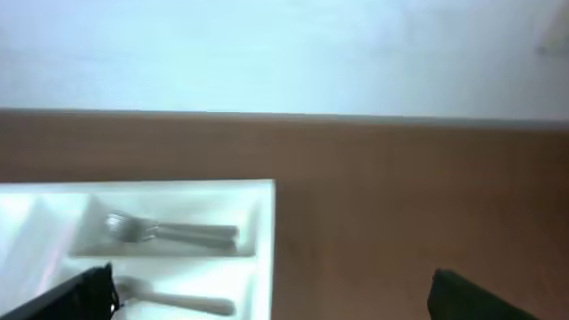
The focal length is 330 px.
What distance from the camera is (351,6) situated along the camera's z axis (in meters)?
0.470

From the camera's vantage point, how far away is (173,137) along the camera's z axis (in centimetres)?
61.7

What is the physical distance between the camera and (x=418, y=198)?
500 mm

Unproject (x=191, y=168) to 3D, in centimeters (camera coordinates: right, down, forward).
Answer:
(-16.0, 1.5, 56.0)

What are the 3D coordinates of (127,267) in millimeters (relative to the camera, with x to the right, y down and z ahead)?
(-198, 136, 406)

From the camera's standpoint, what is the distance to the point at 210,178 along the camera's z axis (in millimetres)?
544

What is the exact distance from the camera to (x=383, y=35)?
19.50 inches

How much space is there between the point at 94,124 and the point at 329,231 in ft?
1.695

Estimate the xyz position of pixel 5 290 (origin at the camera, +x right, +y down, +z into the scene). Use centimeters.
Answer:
(-36.6, 17.2, 41.1)

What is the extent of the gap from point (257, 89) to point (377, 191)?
267 mm

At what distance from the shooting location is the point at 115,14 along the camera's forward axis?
0.507 metres

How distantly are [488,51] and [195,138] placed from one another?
495 mm

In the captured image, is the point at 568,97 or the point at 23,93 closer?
the point at 568,97

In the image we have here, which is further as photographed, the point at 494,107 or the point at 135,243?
the point at 494,107

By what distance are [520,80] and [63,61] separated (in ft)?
2.521

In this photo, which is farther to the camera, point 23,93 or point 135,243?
point 23,93

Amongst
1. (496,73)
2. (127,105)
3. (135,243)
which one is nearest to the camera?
(135,243)

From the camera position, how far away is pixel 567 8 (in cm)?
44.8

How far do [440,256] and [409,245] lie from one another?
39 mm

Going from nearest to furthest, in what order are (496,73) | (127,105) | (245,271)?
(245,271), (496,73), (127,105)

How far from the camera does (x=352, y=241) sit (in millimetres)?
457

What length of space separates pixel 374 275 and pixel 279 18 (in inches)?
15.08

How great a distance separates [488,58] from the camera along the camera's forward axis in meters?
0.507
